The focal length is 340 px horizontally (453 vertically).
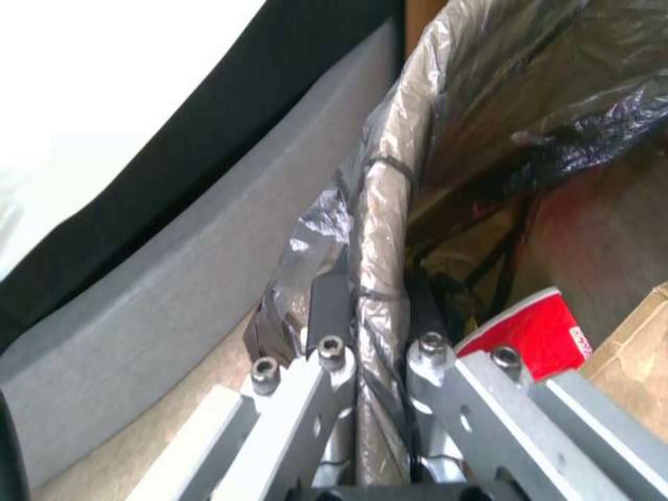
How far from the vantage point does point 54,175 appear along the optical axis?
0.310 meters

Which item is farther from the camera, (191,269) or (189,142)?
(191,269)

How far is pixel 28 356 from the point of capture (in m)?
0.418

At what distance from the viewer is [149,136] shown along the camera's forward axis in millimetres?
344

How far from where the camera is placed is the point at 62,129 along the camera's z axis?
29.8 centimetres

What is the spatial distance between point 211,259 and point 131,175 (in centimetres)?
15.8

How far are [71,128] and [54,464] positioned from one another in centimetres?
44.0

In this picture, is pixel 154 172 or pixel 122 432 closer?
pixel 154 172

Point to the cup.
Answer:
(536,331)

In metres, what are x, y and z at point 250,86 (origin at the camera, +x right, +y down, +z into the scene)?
(-0.110, -0.165, 0.455)

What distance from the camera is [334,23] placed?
0.533m

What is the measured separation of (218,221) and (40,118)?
0.749 feet

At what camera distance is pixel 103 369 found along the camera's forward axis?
0.480 m

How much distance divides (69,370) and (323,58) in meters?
0.493

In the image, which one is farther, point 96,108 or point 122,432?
point 122,432

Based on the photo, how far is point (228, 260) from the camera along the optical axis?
1.769ft

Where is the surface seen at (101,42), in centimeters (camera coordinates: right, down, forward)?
(-19.7, -13.3, 28.9)

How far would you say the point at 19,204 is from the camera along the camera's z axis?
30.5 centimetres
